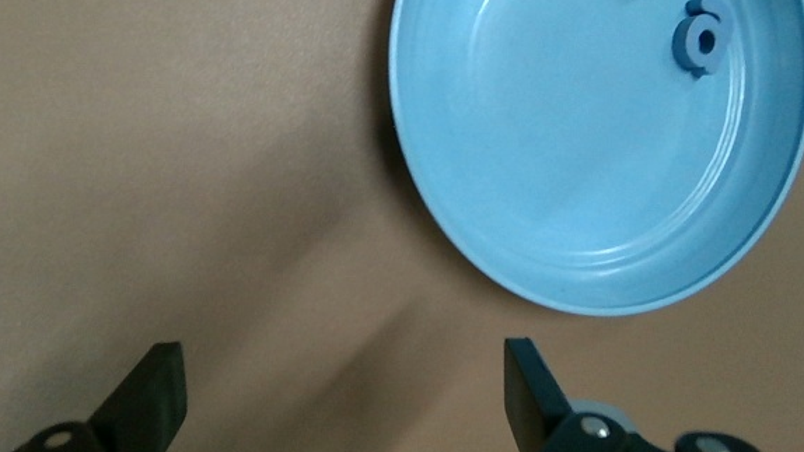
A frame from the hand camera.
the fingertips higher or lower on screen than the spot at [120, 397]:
higher
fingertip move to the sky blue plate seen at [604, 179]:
right by 11 centimeters, then up by 4 centimeters, then forward by 7 centimeters
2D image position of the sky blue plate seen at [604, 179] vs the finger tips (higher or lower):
higher
